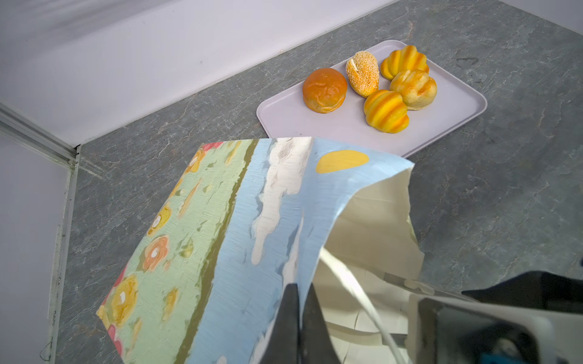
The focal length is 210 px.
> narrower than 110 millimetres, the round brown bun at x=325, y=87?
Yep
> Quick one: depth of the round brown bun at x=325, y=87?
Approximately 403 millimetres
